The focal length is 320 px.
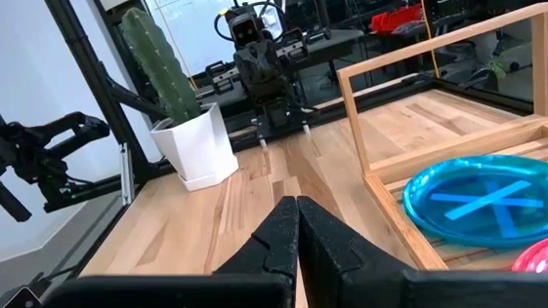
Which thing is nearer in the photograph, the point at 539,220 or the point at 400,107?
the point at 539,220

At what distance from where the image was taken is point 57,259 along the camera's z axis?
54.0 cm

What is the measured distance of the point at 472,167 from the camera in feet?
1.279

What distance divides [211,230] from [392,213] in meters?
0.259

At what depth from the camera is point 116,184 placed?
2.564 ft

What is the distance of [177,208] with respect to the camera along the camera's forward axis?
1.912 ft

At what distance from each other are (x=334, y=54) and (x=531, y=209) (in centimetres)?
82.7

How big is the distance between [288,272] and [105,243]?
0.581 meters

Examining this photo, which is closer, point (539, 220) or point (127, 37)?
point (539, 220)

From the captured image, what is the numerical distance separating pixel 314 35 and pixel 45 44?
7.869 ft

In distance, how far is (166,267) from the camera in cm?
42.4

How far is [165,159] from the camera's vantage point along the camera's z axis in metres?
0.822

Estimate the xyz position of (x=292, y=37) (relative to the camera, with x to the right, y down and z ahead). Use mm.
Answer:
(33, -211, 578)

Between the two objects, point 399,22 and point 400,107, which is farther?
point 399,22

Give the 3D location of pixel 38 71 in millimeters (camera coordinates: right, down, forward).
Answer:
(-1821, -638, 2403)

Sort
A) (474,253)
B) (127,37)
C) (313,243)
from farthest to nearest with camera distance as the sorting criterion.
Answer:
(127,37) > (474,253) > (313,243)

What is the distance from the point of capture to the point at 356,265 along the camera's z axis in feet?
0.202

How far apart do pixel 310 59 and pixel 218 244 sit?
2.542ft

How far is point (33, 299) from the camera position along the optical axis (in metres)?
0.386

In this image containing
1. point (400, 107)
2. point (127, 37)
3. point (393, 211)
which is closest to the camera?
point (393, 211)

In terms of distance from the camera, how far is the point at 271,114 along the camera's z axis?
2.479 feet

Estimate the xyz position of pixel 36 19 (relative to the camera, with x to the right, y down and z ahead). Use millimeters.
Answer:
(-1849, -1052, 2418)

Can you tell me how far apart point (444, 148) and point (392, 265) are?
43.6 cm
